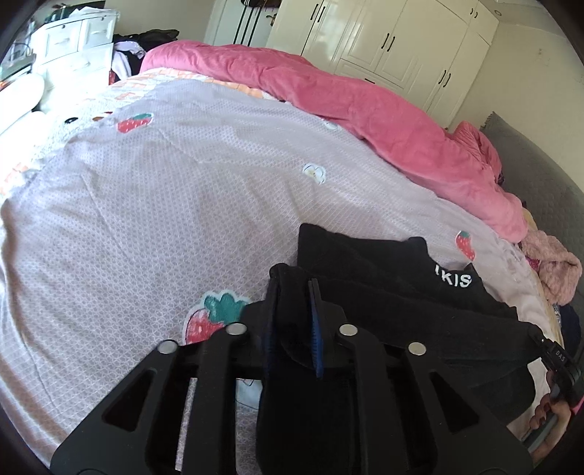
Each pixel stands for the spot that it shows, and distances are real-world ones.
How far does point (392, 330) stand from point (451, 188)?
0.405 meters

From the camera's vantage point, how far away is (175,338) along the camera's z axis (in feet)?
0.387

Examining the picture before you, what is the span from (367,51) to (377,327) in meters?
2.693

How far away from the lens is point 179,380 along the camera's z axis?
53 mm

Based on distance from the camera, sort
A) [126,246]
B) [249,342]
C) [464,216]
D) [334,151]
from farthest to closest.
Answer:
[464,216] > [334,151] > [126,246] > [249,342]

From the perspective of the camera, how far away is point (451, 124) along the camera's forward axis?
2.115 meters

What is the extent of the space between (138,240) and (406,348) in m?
0.186

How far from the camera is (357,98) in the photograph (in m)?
0.449

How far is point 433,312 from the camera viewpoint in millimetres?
173

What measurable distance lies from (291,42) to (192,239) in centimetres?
258.7

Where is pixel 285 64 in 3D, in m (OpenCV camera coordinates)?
(-0.019, -0.501, 0.536)

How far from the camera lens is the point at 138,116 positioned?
25.5cm

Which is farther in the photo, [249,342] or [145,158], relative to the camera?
[145,158]

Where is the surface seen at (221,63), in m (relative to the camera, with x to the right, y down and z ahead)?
(-0.202, -0.484, 0.486)

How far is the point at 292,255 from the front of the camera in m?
0.197

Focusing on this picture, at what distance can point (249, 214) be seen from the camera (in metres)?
0.207

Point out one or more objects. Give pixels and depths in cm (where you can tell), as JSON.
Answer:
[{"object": "white wardrobe", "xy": [383, 37]}, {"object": "lilac cover", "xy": [183, 201], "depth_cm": 18.7}, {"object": "rumpled pink duvet", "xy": [365, 110], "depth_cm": 44.5}]
